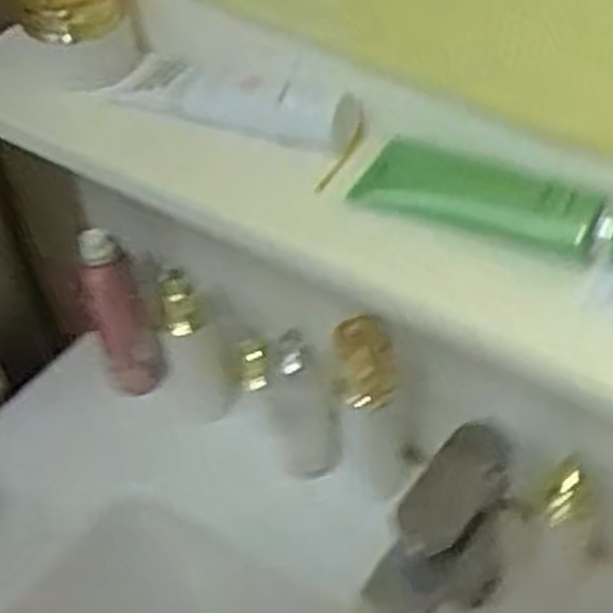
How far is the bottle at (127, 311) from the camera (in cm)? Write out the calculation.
Opposite edges: (88, 229), (145, 394)
Actual size ≈ 14.2 cm
Size in pixels = √((145 − 88)² + (394 − 229)²) = 175 px
Focal length ≈ 990 px
Depth = focal length × actual size / size in pixels = 990 × 14.2 / 175 = 80.3 cm
